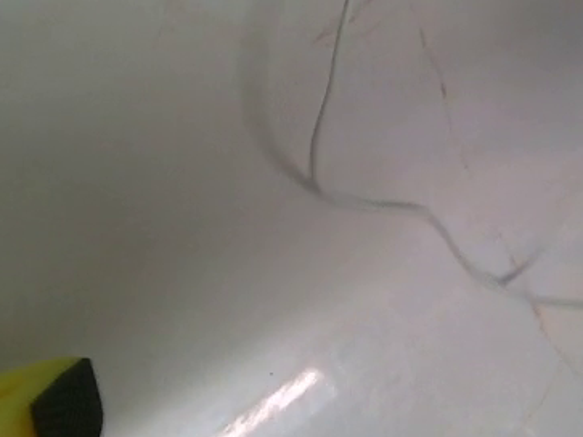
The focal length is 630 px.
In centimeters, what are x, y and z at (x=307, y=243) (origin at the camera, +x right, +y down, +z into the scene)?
(0.4, 0.6, 15.0)

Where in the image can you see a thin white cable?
(320, 113)

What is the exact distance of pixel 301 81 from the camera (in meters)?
0.149

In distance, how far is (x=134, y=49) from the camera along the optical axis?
128 mm

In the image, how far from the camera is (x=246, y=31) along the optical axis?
0.142 metres

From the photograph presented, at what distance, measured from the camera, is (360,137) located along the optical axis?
0.159 m

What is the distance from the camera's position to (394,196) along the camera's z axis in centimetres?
16.4

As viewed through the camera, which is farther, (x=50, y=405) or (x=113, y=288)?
(x=113, y=288)

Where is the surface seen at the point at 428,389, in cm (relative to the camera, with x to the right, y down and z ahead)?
(3.7, 4.5, 17.0)

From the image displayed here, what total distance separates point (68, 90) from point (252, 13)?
4.5 cm

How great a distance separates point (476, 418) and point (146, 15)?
13.7cm

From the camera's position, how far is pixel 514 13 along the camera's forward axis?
0.193 metres

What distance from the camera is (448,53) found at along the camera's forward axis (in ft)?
0.580

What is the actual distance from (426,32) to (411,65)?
0.012 meters

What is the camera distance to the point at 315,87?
15.2 centimetres

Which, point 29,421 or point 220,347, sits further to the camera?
point 220,347

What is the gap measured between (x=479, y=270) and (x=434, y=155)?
3.7cm

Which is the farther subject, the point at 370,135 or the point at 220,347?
the point at 370,135
